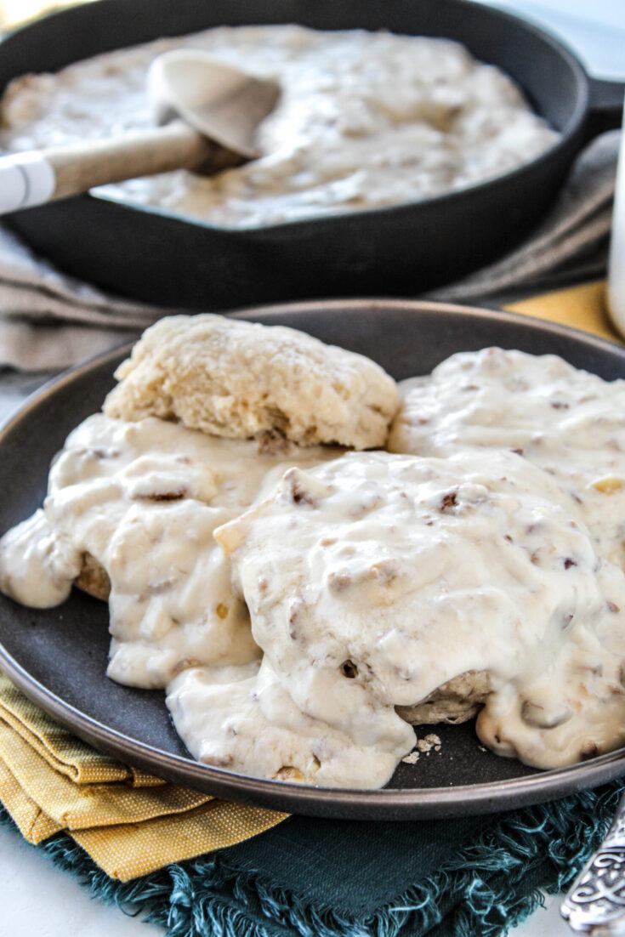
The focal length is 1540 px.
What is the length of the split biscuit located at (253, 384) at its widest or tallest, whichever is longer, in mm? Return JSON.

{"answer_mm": 75}

